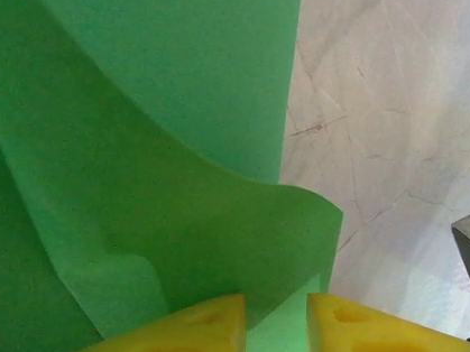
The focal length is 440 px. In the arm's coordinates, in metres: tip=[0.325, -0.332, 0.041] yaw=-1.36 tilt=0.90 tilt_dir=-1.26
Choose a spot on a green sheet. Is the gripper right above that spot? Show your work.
Green sheet: at (149, 230)
Going straight down, the gripper lands at: (229, 290)
Gap right in the picture ≈ -0.017 m
Gap up in the picture ≈ 0.023 m
Picture right, in the arm's axes = (cos(yaw), sin(yaw)) = (cos(-1.36), sin(-1.36)) = (0.209, -0.978)
Picture up, in the arm's axes = (-sin(yaw), cos(yaw)) = (0.978, 0.209)
Move = gap right · picture right + gap up · picture up = -0.017 · (0.209, -0.978) + 0.023 · (0.978, 0.209) = (0.019, 0.021) m
Goal = tip + move = (0.325, -0.332) + (0.019, 0.021) = (0.344, -0.311) m
Length of the move = √(0.019² + 0.021²) = 0.028 m
Lined up (within 0.02 m)? 0.028 ≥ 0.02, so no
